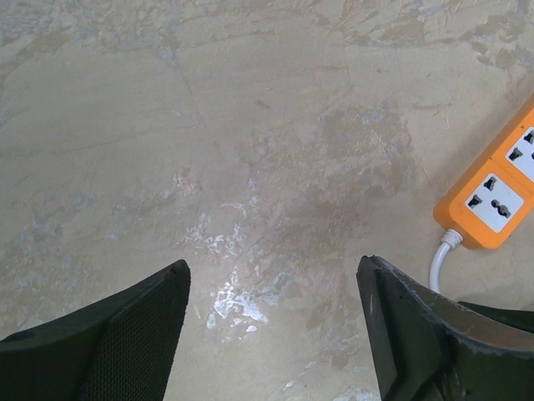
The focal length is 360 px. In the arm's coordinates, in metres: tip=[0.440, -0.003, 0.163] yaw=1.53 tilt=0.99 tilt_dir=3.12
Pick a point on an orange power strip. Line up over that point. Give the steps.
Orange power strip: at (486, 204)
Going straight down, the gripper lands at: (290, 260)
Gap right in the image ≈ 0.148 m
Gap up in the image ≈ 0.043 m
Image right, in the arm's axes = (cos(yaw), sin(yaw)) = (cos(1.53), sin(1.53)) = (0.041, 0.999)
Image up, in the arm's axes = (-sin(yaw), cos(yaw)) = (-0.999, 0.041)
Move = gap right × image right + gap up × image up = 0.148 × (0.041, 0.999) + 0.043 × (-0.999, 0.041) = (-0.037, 0.150) m
Target = tip + move = (0.440, -0.003) + (-0.037, 0.150) = (0.403, 0.147) m
Distance to move = √((-0.037)² + 0.150²) = 0.154 m
Lined up before moving (within 0.02 m)? 0.154 ≥ 0.02, so no
